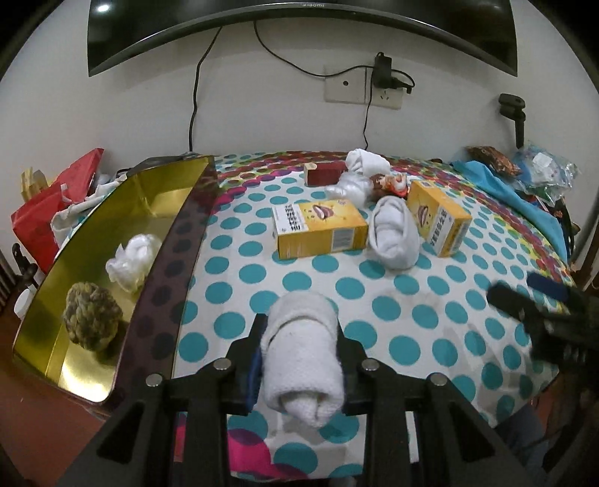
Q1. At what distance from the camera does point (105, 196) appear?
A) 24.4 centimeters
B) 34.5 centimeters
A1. B

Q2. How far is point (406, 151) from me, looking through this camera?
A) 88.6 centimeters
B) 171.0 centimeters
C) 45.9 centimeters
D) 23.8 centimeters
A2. C

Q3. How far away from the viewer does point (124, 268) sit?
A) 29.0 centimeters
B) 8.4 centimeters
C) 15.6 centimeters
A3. C

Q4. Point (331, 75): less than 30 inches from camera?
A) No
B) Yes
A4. B

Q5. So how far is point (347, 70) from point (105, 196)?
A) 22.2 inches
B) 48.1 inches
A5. A

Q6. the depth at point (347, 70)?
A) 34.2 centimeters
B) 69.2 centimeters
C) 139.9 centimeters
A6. A

